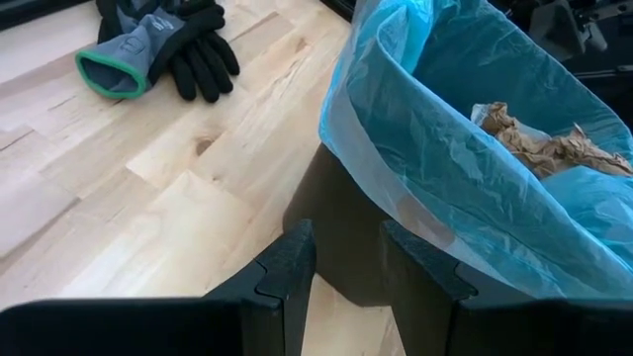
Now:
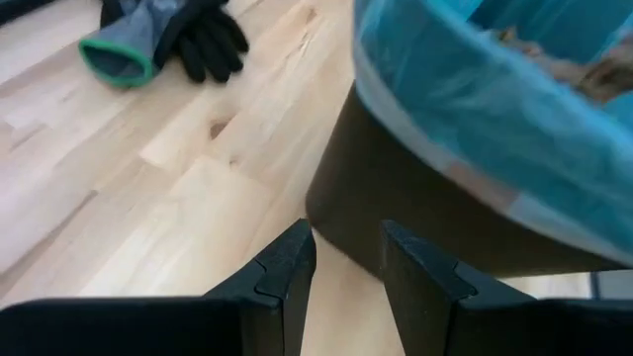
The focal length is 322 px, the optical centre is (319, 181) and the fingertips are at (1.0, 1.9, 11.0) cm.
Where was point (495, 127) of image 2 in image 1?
[440, 172]
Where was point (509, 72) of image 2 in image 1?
[458, 126]
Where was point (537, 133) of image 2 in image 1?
[476, 183]
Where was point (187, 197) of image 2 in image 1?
[169, 210]
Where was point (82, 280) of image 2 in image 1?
[59, 284]
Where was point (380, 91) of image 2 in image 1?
[347, 132]
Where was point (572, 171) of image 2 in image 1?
[500, 219]
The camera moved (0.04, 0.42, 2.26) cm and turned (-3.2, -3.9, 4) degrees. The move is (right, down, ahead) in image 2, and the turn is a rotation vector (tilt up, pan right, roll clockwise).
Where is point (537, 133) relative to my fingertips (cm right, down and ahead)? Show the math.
Same point in image 1: (476, 183)
Lens distortion: small
With the camera's turn undone = (476, 183) rotated by (3.2, 3.9, -4) degrees = (504, 153)
Parallax in x = 504 − 537 = -33 px
Pixels from centre = 504 − 319 = 185 px
Depth = (focal length × move right − pixels from centre × move ahead) ÷ parallax = (322 × 0.04 − 185 × 2.26) ÷ (-33) = (12.88 − 418.1) ÷ (-33) = -405.22 ÷ (-33) = 12.3 cm
Right of the camera ≈ 8.5 cm
Down from the camera ≈ -1.9 cm
From the fingertips = (right, down, depth) − fingertips = (8.5, -1.9, 12.3) − (1.0, 1.9, 11.0) = (7.5, -3.8, 1.3) cm
Is that point where the fingertips would close? no
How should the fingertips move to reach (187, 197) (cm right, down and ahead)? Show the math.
Same point in image 1: (169, 210)
Lens distortion: small
With the camera's turn undone = (169, 210) rotated by (3.2, 3.9, -4) degrees = (197, 201)
Parallax in x = 197 − 187 = 10 px
Pixels from centre = 197 − 319 = -122 px
Depth = (focal length × move right − pixels from centre × move ahead) ÷ parallax = (322 × 0.04 − (-122) × 2.26) ÷ 10 = (12.88 − (-275.72)) ÷ 10 = 288.6 ÷ 10 = 28.9 cm
Right of the camera = (x − centre x) × depth ÷ focal length = (187 − 319) × 28.9 ÷ 322 = -11.8 cm
Down from the camera = (y − centre y) × depth ÷ focal length = (197 − 181) × 28.9 ÷ 322 = 1.4 cm
From the fingertips = (right, down, depth) − fingertips = (-11.8, 1.4, 28.9) − (1.0, 1.9, 11.0) = (-12.8, -0.5, 17.9) cm
Is that point where the fingertips would close? no
